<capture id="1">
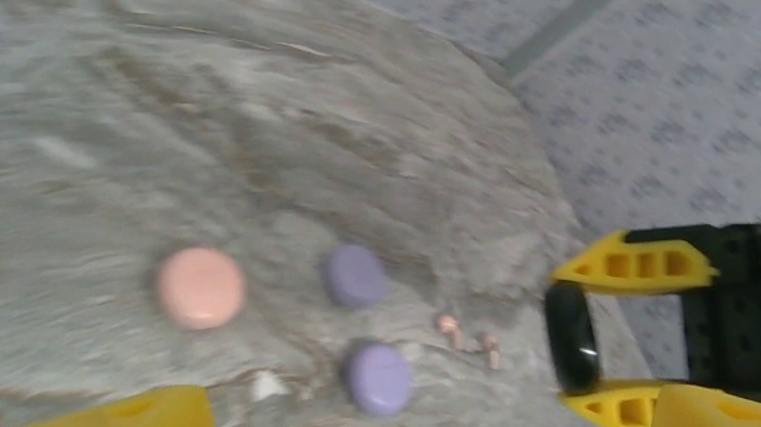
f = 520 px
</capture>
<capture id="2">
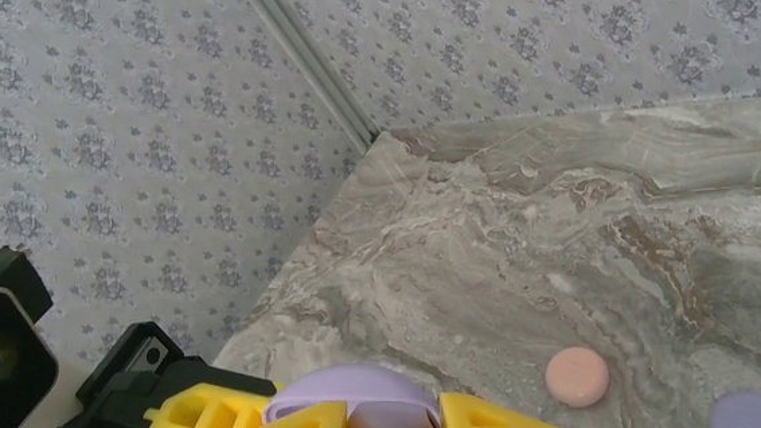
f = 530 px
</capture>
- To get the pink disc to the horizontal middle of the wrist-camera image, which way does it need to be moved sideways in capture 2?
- left
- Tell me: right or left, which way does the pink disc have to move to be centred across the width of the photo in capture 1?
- right
